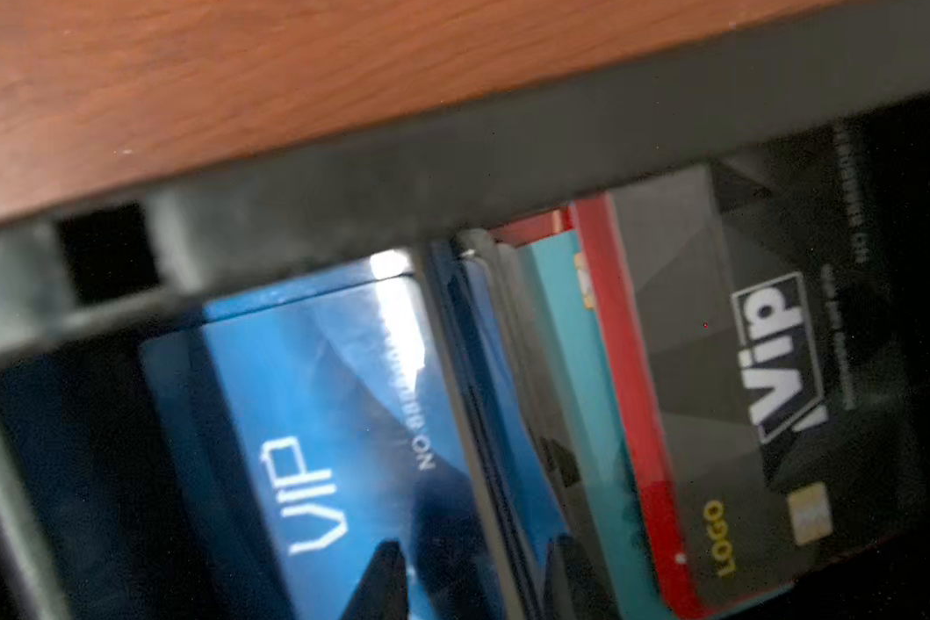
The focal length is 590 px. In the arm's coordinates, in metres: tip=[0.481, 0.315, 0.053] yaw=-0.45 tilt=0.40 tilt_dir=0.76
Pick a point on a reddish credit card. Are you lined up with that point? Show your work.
Reddish credit card: at (625, 364)
Spot straight below the gripper: (482, 532)
Offset right in the image ~ 0.028 m
Offset up in the image ~ 0.027 m
Image right, in the arm's axes = (cos(yaw), sin(yaw)) = (cos(-0.45), sin(-0.45)) = (0.900, -0.435)
Image up, in the arm's axes = (-sin(yaw), cos(yaw)) = (0.435, 0.900)
Move = offset right * image right + offset up * image up = 0.028 * (0.900, -0.435) + 0.027 * (0.435, 0.900) = (0.037, 0.012) m
New position = tip + move = (0.481, 0.315) + (0.037, 0.012) = (0.518, 0.327) m
Distance to move = sqrt(0.037**2 + 0.012**2) = 0.039 m
Lined up (within 0.02 m)? 0.039 >= 0.02, so no
